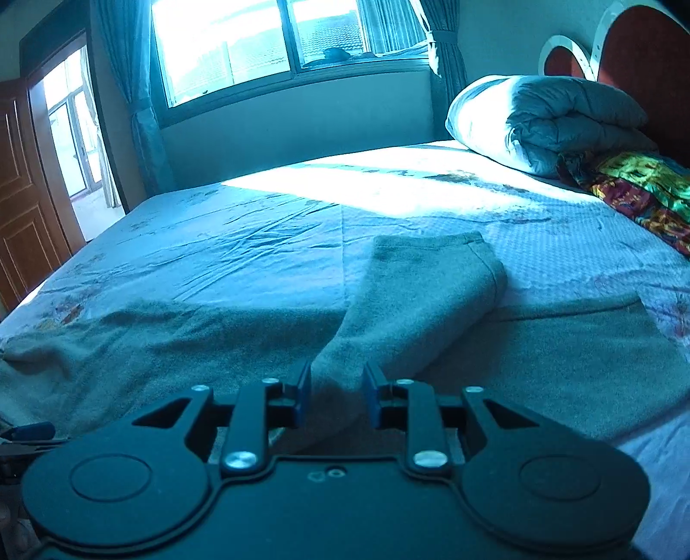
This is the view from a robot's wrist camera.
Quick one: depth of the rolled quilt at [556, 116], in centimeters? Leave out the unit.

55.1

Tell me how far into the scene point [368, 321] sits, measured from the camera. (Unit: centimeters) Leave out the unit.

25.9

From the camera, how far is the bed at [268, 233], in centimeters? Leave out the unit.

53.5

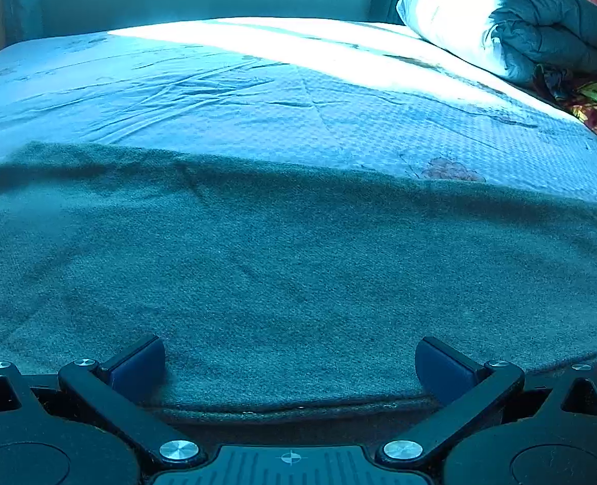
Quick one: depth of the bed at [292, 100], in centimeters? Leave out the unit.

42.1

Tell me how far into the scene point [307, 139] sits, measured from the camera. (Unit: centimeters) Leave out the unit.

33.2

From the camera, how far is point [5, 170], in centimeters? Leave out the unit.

23.7

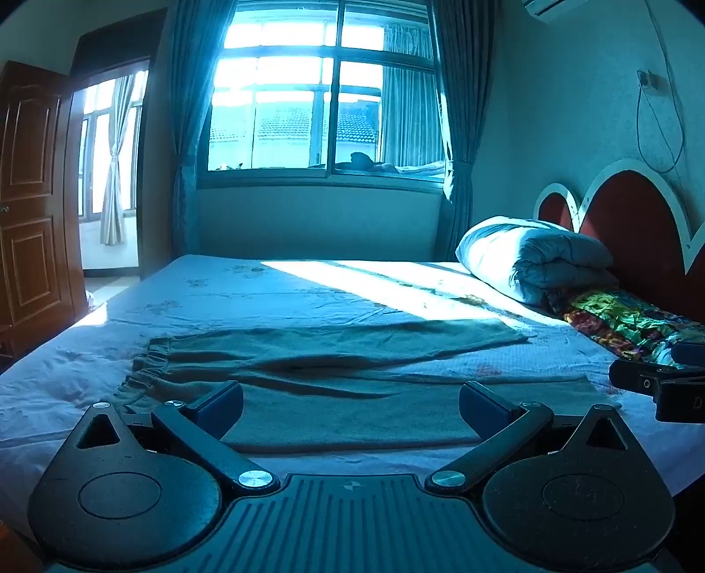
Quick one: depth of point [214, 263], in centimeters? Leave out the unit.

140.6

Tell me how far into the scene point [127, 135] sits, measured from the camera. (Unit: centimeters) Leave out the unit.

275.6

From the camera, how far is the bed at [273, 291], in centimeters? Leave out the unit.

103.9

